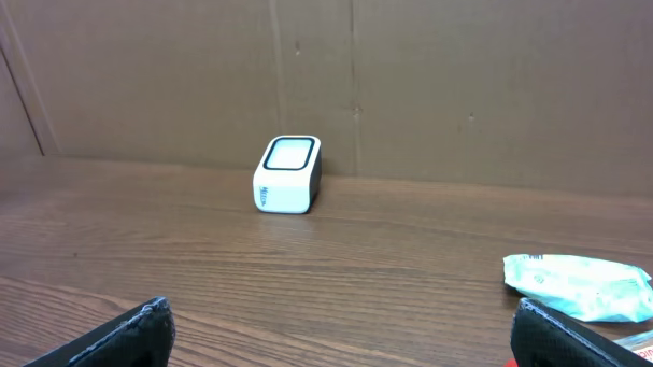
Q: What direction, left or right, puts the gripper in line with the teal packet at pixel [596, 288]?
A: Right, no doubt.
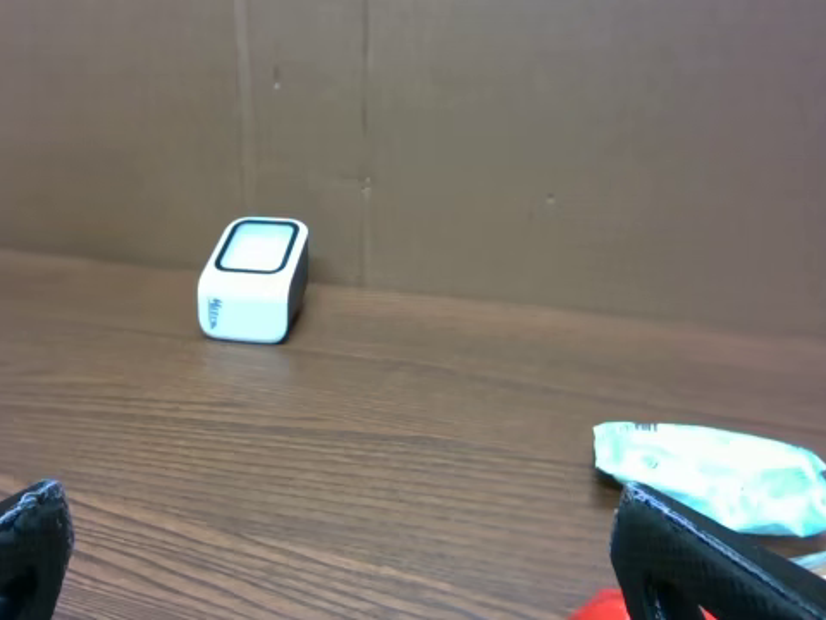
Q: What direction, left or right, puts the gripper in line with the teal packet at pixel [747, 479]?
A: Right, no doubt.
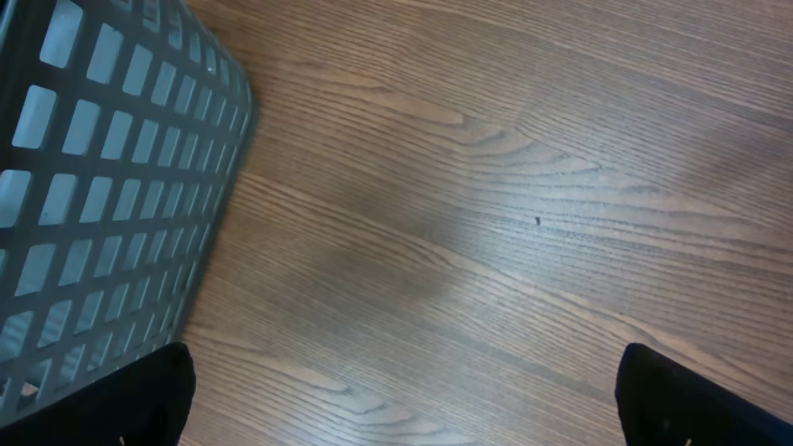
Q: What direction, left or right, puts the gripper in line with the grey basket at pixel [128, 107]?
A: Left, no doubt.
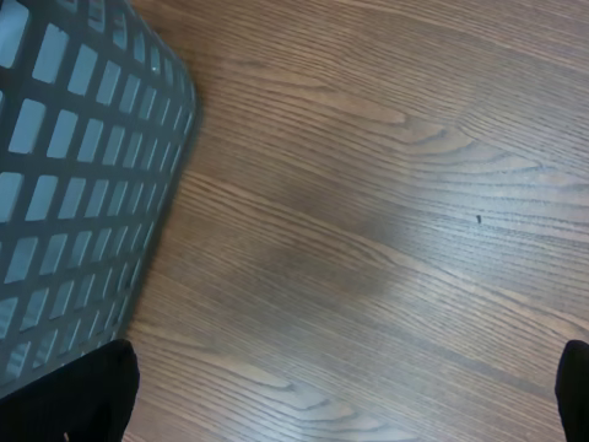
Q: What direction, left or right, puts the gripper in line with the grey basket at pixel [73, 108]?
A: Left, no doubt.
